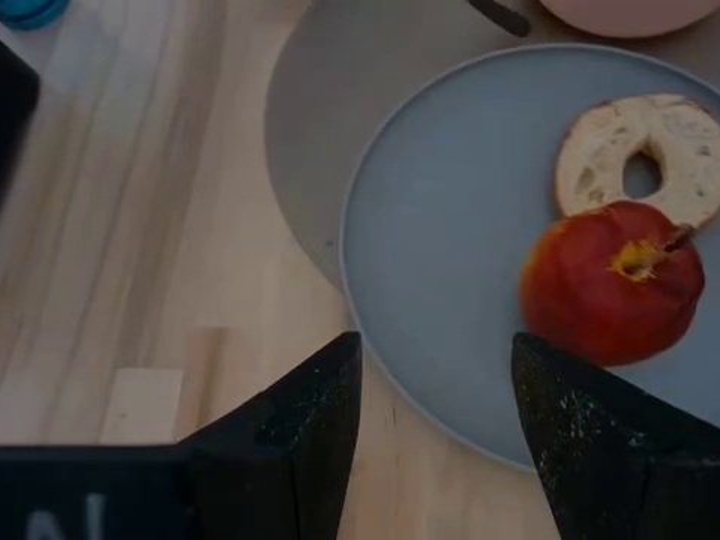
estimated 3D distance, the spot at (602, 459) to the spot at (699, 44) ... 0.376 meters
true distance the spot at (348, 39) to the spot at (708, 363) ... 0.319 meters
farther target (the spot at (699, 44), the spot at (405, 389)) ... the spot at (699, 44)
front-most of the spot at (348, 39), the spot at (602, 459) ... the spot at (602, 459)
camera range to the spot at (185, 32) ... 0.395 meters
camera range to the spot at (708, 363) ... 0.238 meters
